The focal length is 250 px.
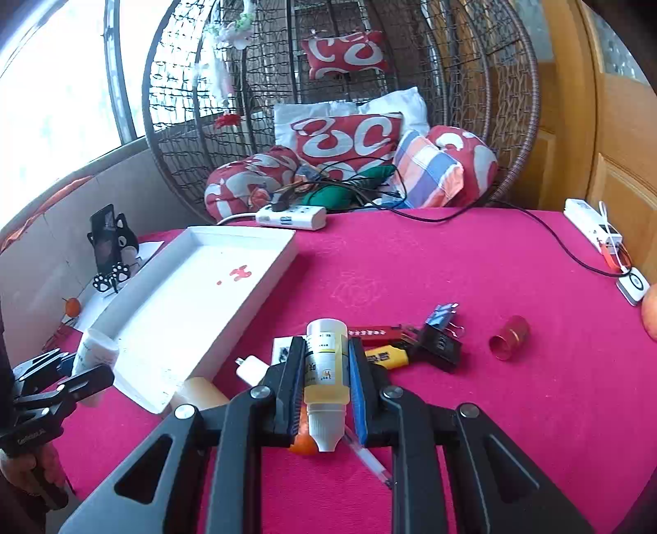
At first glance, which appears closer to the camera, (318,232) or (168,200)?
(318,232)

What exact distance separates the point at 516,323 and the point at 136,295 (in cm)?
54.1

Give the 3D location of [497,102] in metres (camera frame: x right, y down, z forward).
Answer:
(0.455, -0.464, 0.429)

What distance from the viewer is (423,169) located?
1.565 feet

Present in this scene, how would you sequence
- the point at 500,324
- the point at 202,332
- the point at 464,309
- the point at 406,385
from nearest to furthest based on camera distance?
the point at 406,385 < the point at 500,324 < the point at 464,309 < the point at 202,332

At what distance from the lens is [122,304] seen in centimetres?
32.5

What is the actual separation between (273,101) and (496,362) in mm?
1070

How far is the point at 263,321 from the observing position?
29.4cm

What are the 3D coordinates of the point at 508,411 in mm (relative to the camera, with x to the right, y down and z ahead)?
(161, 118, 155)

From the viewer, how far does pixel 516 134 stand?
1.233ft

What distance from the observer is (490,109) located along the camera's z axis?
0.464m

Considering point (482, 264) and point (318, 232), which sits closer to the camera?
point (482, 264)

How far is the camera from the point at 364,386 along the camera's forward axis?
0.082 meters

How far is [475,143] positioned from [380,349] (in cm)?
44.4

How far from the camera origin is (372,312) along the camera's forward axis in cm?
27.9

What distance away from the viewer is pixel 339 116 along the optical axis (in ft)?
2.704

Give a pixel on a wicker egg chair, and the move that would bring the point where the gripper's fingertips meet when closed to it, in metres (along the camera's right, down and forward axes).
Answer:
(513, 123), offset (0.437, -0.397, 0.256)

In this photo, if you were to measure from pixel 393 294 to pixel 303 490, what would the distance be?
0.754ft
